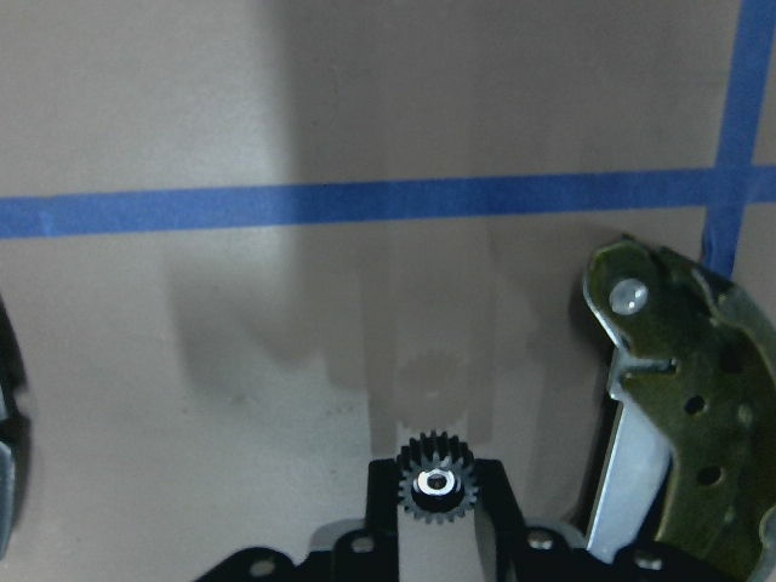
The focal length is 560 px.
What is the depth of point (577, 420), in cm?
16.6
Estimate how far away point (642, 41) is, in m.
0.129
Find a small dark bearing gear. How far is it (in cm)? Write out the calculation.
Pixel: (438, 485)
Opposite edges: (436, 433), (439, 523)
Apparent span = sqrt((439 - 436)^2 + (523 - 433)^2) = 90 px
Real span ≈ 2.2 cm
Distance from the camera = focal length * real span / apparent span = 560 * 2.2 / 90 = 13.7 cm
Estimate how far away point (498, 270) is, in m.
0.146
